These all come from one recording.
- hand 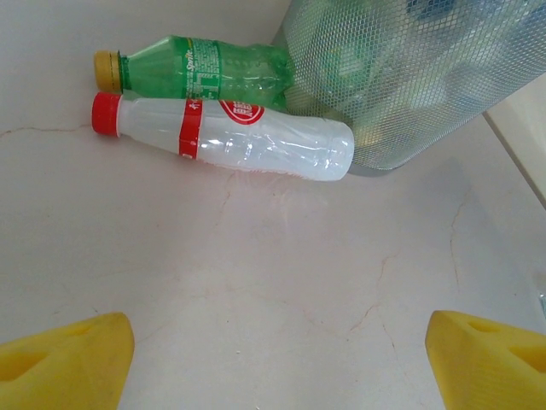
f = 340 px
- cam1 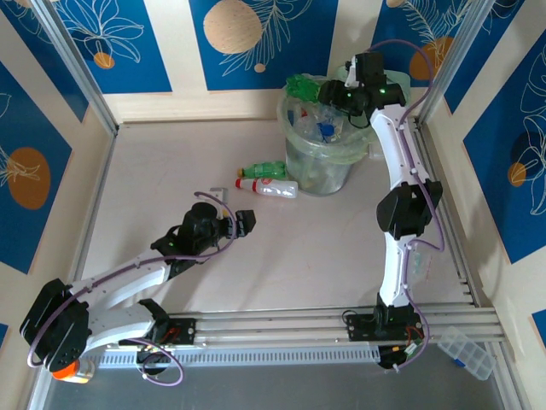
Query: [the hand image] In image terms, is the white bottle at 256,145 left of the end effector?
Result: yes
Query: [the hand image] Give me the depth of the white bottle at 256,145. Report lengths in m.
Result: approximately 0.258 meters
